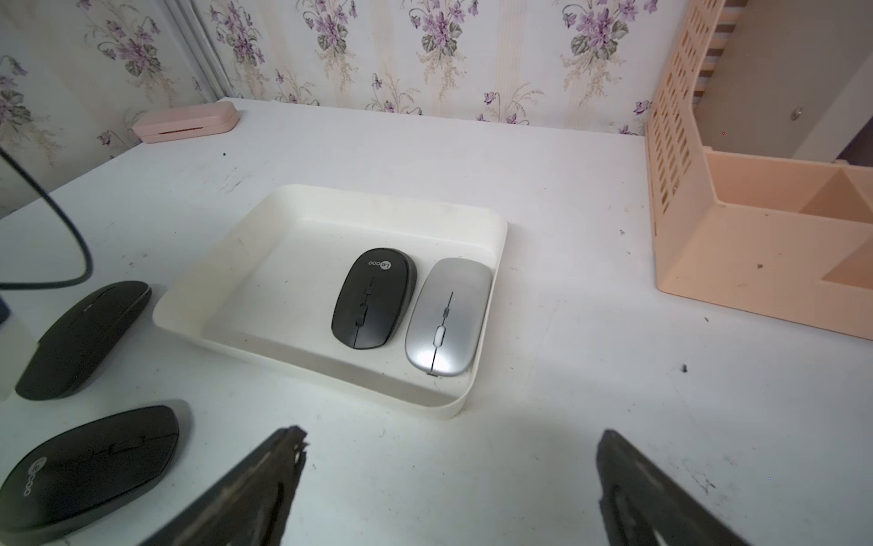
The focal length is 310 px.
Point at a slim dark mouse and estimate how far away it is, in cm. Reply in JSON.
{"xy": [84, 336], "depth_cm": 26.6}
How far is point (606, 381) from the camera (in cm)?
22.5
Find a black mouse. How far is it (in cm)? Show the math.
Location: (373, 298)
Edge pixels: (351, 347), (396, 250)
Span in the image = √((396 - 351)² + (347 - 250)²) = 107 px
Physical span ≈ 8.8 cm
Depth = focal length · physical span / span in the image = 310 · 8.8 / 107 = 25.5 cm
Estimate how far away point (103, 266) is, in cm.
35.1
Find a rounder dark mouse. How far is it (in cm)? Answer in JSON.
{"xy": [89, 465], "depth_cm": 19.0}
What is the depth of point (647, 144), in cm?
41.0
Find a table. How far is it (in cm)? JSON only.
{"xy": [567, 378], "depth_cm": 22.8}
